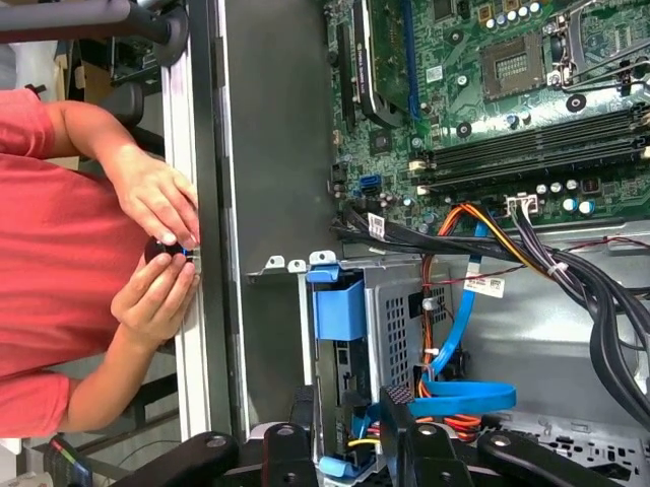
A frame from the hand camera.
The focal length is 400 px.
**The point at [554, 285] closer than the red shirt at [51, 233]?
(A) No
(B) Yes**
B

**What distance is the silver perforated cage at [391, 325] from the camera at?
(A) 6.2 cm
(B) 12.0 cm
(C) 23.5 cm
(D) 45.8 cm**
C

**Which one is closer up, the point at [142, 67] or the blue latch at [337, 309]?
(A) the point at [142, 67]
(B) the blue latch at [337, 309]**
B

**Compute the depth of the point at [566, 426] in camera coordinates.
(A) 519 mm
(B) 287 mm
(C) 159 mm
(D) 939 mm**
B

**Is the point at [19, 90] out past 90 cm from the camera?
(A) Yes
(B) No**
B

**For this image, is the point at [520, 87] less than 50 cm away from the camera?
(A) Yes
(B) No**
A

